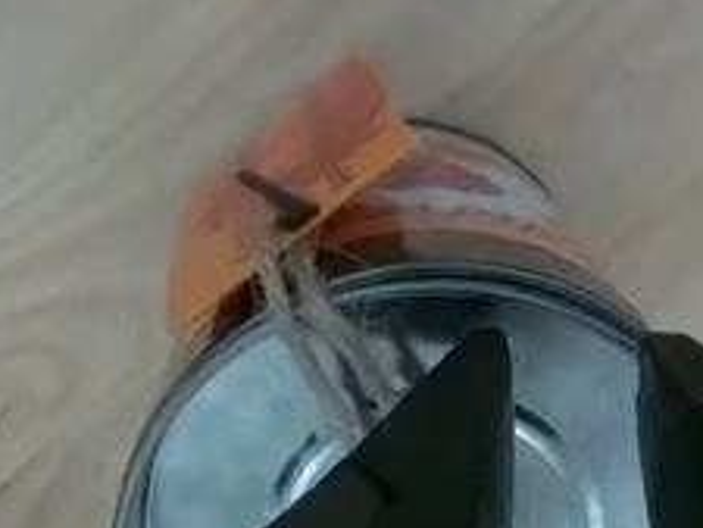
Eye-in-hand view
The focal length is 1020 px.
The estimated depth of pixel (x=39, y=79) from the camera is 195 millimeters.
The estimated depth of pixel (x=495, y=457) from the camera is 78 millimeters.
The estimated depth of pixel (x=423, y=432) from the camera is 81 millimeters.
